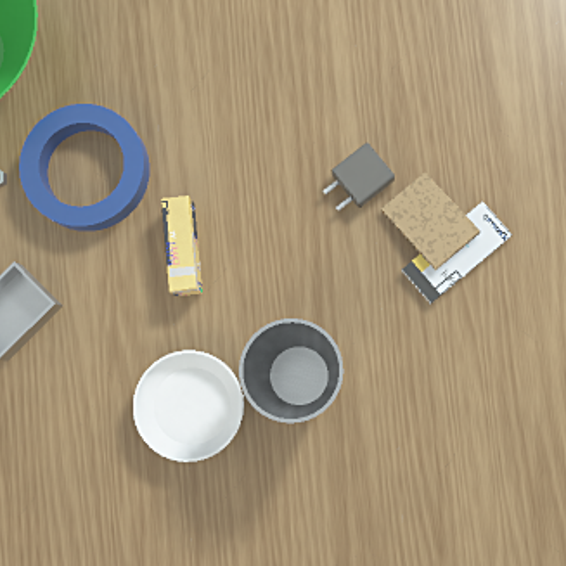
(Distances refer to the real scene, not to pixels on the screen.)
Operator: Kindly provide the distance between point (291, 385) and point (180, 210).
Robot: 180 millimetres.
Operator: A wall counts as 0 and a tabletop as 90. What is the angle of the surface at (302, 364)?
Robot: 90°.
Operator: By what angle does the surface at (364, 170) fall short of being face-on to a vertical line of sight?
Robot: 0°.
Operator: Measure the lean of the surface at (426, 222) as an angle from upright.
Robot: 80°.
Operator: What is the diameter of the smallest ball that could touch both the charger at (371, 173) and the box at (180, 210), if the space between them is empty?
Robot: 116 millimetres.
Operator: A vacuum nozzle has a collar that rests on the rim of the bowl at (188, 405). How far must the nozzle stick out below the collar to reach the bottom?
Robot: 18 millimetres.
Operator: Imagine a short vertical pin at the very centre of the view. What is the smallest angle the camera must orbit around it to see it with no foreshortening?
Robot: 81°.
